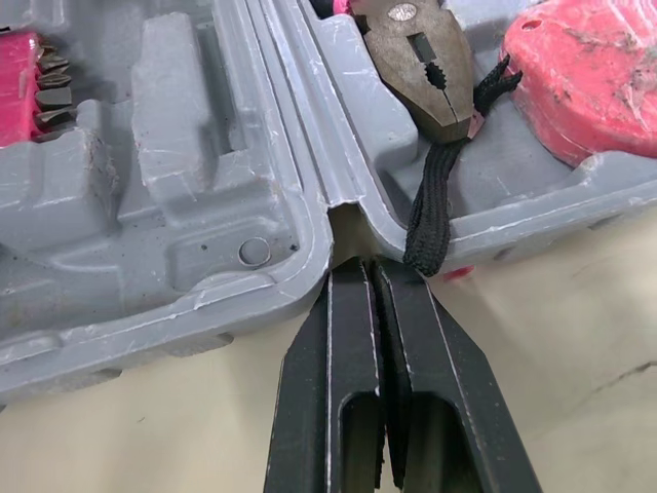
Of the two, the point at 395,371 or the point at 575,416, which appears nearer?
the point at 395,371

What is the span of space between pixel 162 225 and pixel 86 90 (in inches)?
2.46

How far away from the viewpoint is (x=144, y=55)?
0.120 m

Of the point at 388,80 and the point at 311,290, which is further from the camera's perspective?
the point at 388,80

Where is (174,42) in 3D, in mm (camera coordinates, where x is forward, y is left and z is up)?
(123, 48, 63)

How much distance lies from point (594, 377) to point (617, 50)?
0.272ft

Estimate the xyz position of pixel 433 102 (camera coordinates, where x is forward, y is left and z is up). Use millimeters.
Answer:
(108, -28, 39)

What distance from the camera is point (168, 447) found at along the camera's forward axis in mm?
99

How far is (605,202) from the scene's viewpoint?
0.282 ft

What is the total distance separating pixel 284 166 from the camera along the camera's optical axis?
0.094m

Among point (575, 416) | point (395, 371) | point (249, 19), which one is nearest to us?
point (395, 371)

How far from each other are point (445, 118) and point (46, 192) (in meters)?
0.102

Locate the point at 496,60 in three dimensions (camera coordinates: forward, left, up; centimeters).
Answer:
(12.5, -5.2, 5.8)

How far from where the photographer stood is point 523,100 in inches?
4.52

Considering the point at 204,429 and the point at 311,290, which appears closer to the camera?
the point at 311,290

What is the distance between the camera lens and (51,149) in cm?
10.3

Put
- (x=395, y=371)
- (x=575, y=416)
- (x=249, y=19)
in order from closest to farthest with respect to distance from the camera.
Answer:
(x=395, y=371)
(x=575, y=416)
(x=249, y=19)

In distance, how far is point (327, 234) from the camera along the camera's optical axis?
0.277ft

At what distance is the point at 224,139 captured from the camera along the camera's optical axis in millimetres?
112

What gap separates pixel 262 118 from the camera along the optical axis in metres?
0.103

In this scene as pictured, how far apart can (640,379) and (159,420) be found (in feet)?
0.396
